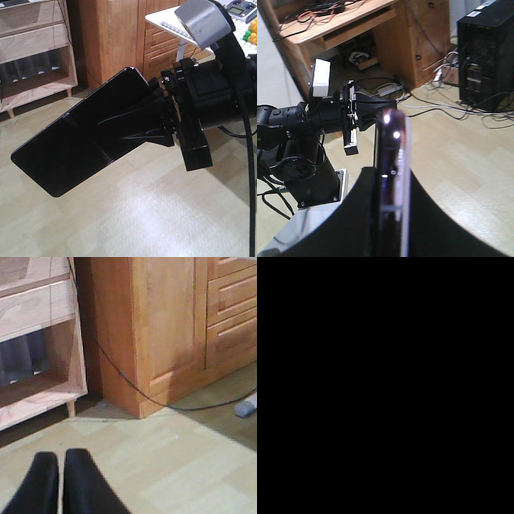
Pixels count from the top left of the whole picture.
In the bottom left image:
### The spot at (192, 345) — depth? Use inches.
I'd say 76.4 inches.

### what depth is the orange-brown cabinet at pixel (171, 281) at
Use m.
Maybe 1.719 metres.

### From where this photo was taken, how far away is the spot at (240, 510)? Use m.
Approximately 1.364 metres.

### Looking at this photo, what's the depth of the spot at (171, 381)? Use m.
1.926 metres from the camera.

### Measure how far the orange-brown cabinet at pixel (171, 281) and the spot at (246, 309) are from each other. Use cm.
The distance is about 49.2 centimetres.

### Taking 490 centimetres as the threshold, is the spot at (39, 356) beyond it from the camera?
no

